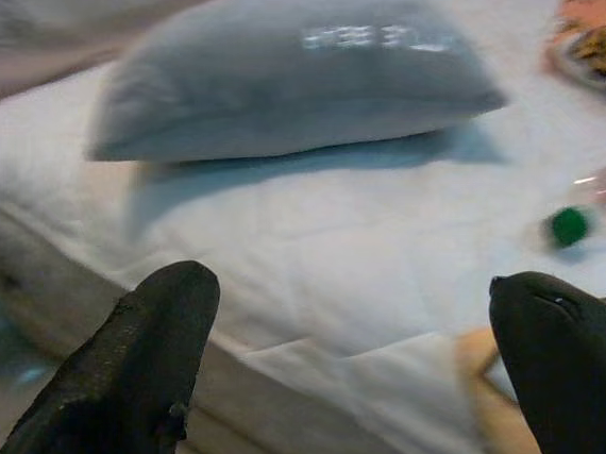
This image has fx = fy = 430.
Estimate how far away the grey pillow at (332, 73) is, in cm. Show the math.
Real size: about 34.5 cm
Edge pixels: (110, 85), (484, 65)
Apparent size = sqrt((484 - 110)^2 + (85 - 65)^2) = 375 px
Depth = focal length * real size / apparent size = 430 * 34.5 / 375 = 39.6 cm
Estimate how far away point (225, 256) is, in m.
0.40
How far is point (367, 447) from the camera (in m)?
0.36
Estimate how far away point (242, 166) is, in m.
0.47
